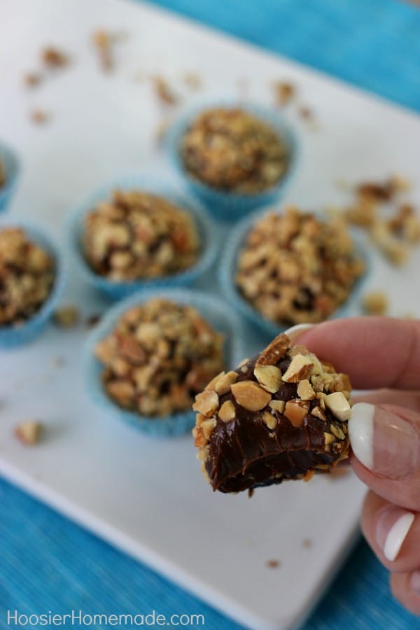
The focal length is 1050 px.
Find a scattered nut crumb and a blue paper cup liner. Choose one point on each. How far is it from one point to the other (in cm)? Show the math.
Scattered nut crumb: pixel (104, 48), depth ≈ 37.2 cm
Blue paper cup liner: pixel (108, 325), depth ≈ 27.1 cm
Offset across the image ≈ 9.7 cm
Depth offset = 37.2 - 27.1 = 10.1 cm
Total distance = √(offset across the image² + depth offset²) = √(9.7² + 10.1²) = 14.0 cm
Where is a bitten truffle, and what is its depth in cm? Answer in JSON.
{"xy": [272, 419], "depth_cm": 18.8}
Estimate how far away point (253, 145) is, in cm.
31.7
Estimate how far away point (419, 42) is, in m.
0.391
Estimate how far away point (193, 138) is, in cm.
32.2
